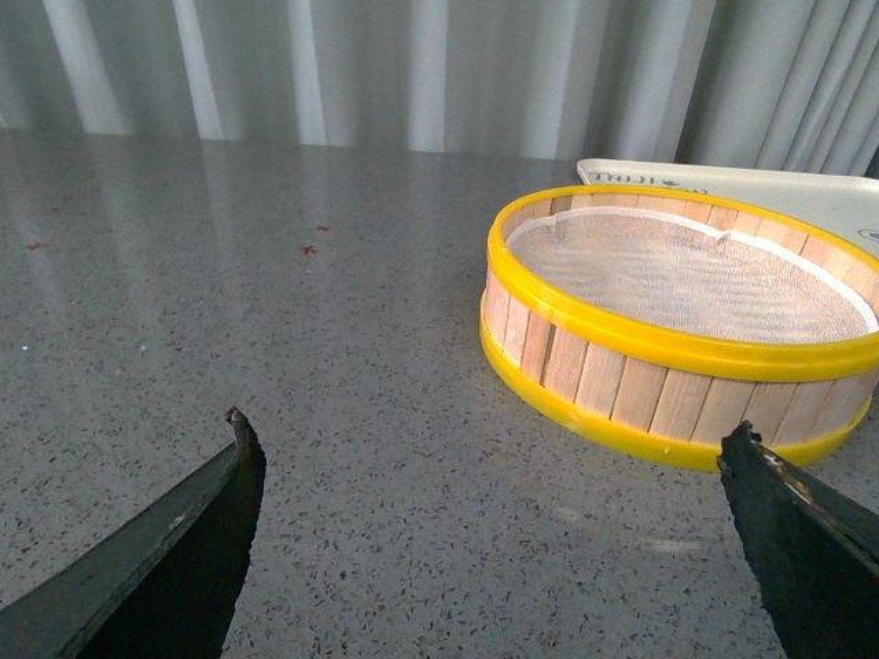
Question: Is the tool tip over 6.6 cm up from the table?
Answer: yes

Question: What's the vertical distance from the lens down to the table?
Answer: 17.6 cm

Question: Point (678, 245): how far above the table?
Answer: 3.4 cm

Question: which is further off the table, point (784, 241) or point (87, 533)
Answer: point (784, 241)

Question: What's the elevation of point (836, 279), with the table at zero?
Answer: 4.5 cm

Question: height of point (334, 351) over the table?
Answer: 0.0 cm

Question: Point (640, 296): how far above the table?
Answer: 2.9 cm

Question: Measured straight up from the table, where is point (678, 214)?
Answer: 5.3 cm

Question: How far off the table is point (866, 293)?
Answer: 4.9 cm

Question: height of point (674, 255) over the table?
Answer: 3.2 cm

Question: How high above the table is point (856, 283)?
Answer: 5.0 cm

